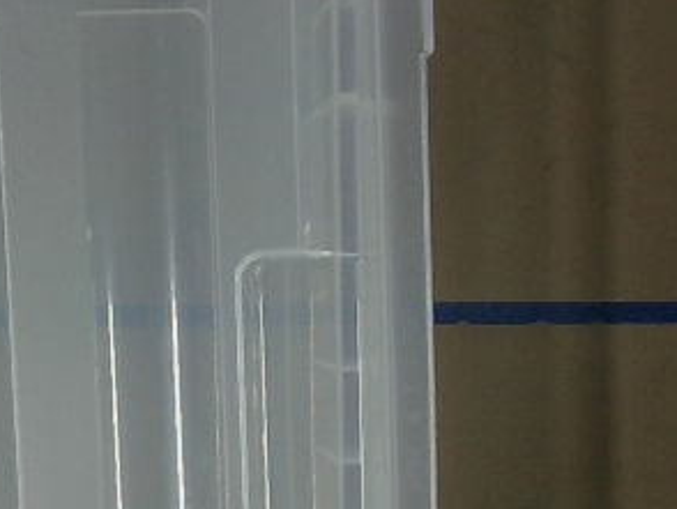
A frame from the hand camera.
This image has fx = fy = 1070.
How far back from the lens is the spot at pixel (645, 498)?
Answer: ~51 centimeters
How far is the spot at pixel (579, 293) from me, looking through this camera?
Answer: ~50 centimeters
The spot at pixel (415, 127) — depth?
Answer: ~32 centimeters
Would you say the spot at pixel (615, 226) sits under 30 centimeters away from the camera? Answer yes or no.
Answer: no
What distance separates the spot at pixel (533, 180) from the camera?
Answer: ~50 centimeters
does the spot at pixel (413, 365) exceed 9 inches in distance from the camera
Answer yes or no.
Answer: yes
